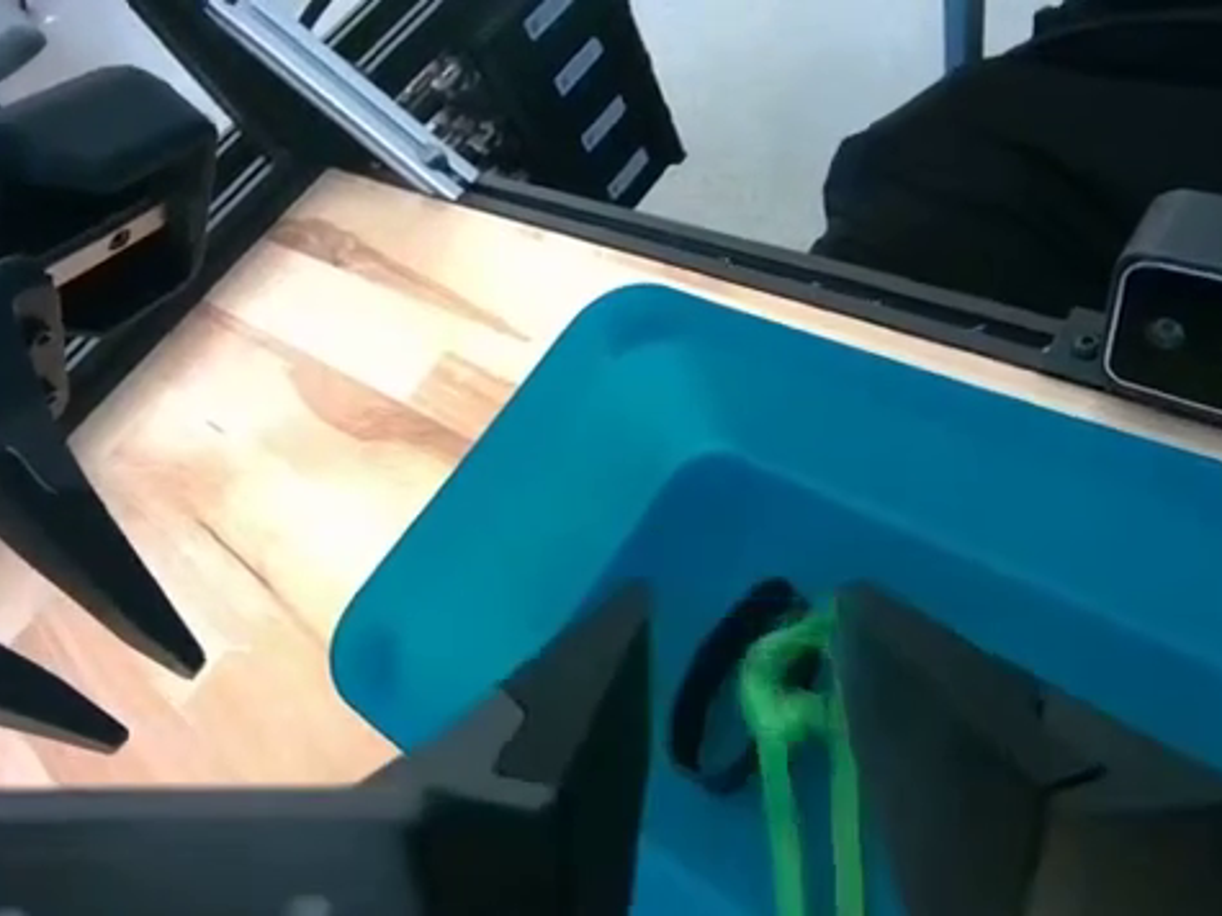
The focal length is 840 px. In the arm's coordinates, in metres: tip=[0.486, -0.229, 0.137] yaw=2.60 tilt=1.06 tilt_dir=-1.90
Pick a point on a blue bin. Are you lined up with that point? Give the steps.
Blue bin: pixel (711, 454)
Spot straight below the gripper: (894, 837)
Gap right in the picture ≈ -0.036 m
Gap up in the picture ≈ 0.116 m
Picture right, in the arm's axes = (cos(yaw), sin(yaw)) = (cos(2.60), sin(2.60)) = (-0.857, 0.516)
Picture up, in the arm's axes = (-sin(yaw), cos(yaw)) = (-0.516, -0.857)
Move = gap right · picture right + gap up · picture up = -0.036 · (-0.857, 0.516) + 0.116 · (-0.516, -0.857) = (-0.029, -0.118) m
Goal = tip + move = (0.486, -0.229) + (-0.029, -0.118) = (0.457, -0.347) m
Distance to move = √((-0.029)² + (-0.118)²) = 0.122 m
Lined up (within 0.02 m)? 0.122 ≥ 0.02, so no
